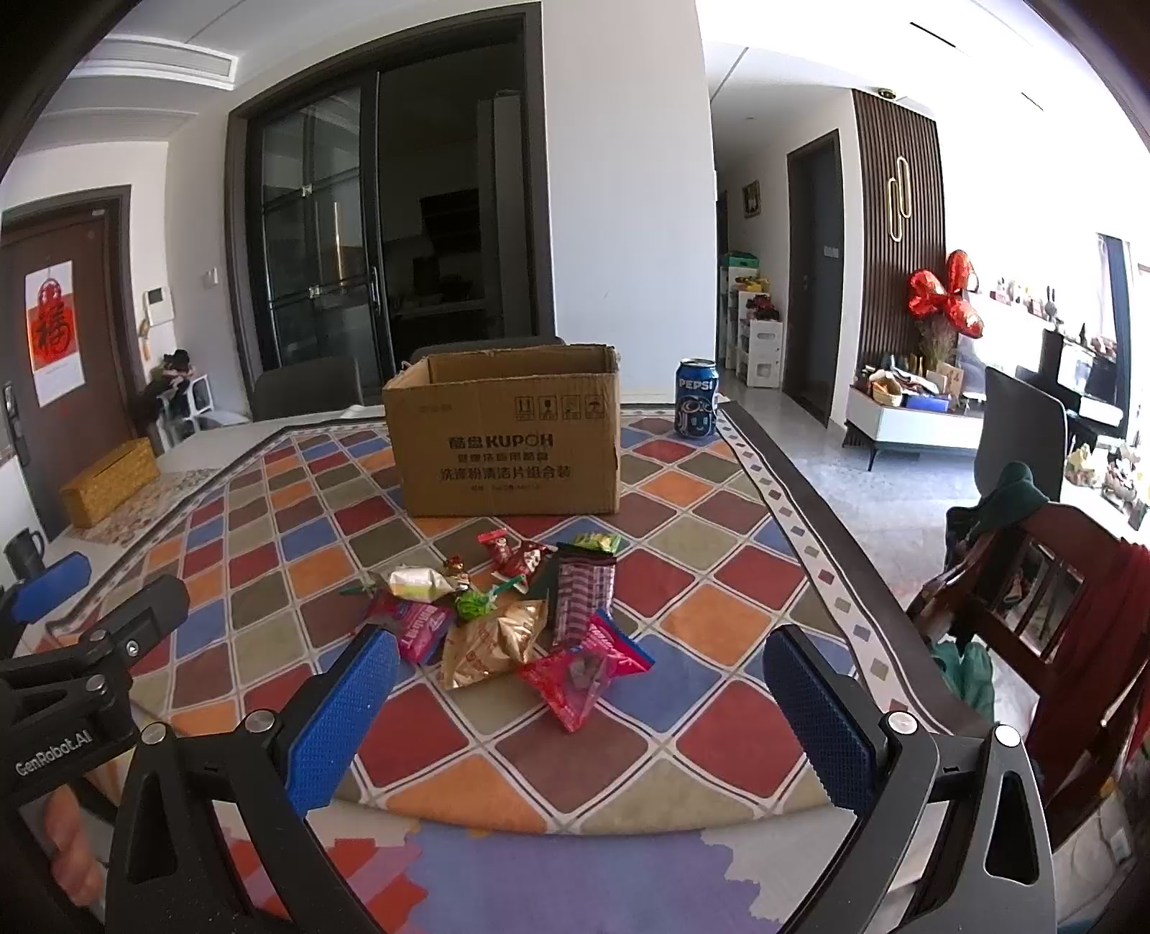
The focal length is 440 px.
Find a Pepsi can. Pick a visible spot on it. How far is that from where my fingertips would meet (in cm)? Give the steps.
Where the fingertips would meet: pixel (584, 617), depth ~ 12.9 cm
Pepsi can: pixel (696, 377), depth ~ 58.7 cm
Ahead = object depth - fingertip depth = 58.7 - 12.9 = 45.8 cm
Right of the fingertips ~ 15.9 cm
Down from the fingertips ~ -20.0 cm
Straight-line distance = sqrt(ahead**2 + right**2 + down**2) = sqrt(45.8**2 + 15.9**2 + (-20.0)**2) = 52.4 cm
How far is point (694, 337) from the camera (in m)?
1.532
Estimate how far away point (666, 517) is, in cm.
44.7
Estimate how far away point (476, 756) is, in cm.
21.9
